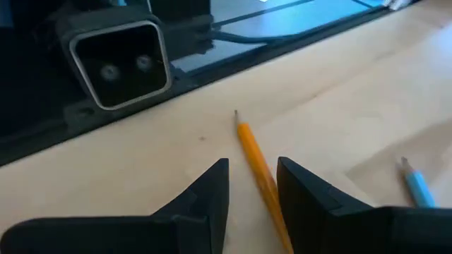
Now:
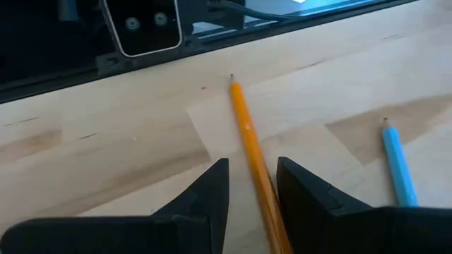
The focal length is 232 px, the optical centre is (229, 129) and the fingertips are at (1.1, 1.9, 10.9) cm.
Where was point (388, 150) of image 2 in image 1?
[417, 199]
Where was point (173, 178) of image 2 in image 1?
out of view
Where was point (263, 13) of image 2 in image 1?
[251, 38]
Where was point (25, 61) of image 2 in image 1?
out of view
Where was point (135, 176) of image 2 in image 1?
out of view
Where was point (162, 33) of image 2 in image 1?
[145, 76]
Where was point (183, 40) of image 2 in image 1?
[170, 79]
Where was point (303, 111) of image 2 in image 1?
[318, 157]
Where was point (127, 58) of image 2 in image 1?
[106, 111]
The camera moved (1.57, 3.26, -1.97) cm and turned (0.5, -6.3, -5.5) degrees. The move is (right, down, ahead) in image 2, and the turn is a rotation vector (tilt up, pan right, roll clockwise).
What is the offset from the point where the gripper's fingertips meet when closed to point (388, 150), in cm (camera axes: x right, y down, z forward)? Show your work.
In image 1: (417, 199)
Lens distortion: small
Corrected for the turn = (417, 199) rotated by (-0.5, 6.3, 5.5) degrees = (455, 229)
Shift in y = 229 - 150 = 79 px
Pixels from centre = 229 - 129 = 100 px
Depth = (focal length * move down - pixels from centre * move ahead) / shift = (232 * 3.26 - 100 * (-1.97)) / 79 = (756.32 - (-197)) / 79 = 953.32 / 79 = 12.1 cm
Right of the camera = (x - centre x) * depth / focal length = (388 - 229) * 12.1 / 232 = 8.3 cm
Down from the camera = (y - centre y) * depth / focal length = (150 - 129) * 12.1 / 232 = 1.1 cm
From the fingertips = (right, down, depth) - fingertips = (8.3, 1.1, 12.1) - (1.1, 1.9, 10.9) = (7.2, -0.8, 1.2) cm
Would the fingertips close on that exact spot? no
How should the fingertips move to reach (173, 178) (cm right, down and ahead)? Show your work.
In image 1: out of view, so can't triangulate
Depth by eye ≈ 10.9 cm
Right of the camera = (x - centre x) * depth / focal length = (173 - 229) * 10.9 / 232 = -2.6 cm
Down from the camera = (y - centre y) * depth / focal length = (178 - 129) * 10.9 / 232 = 2.3 cm
From the fingertips = (right, down, depth) - fingertips = (-2.6, 2.3, 10.9) - (1.1, 1.9, 10.9) = (-3.7, 0.4, 0.0) cm
Would the fingertips close on that exact spot? maybe
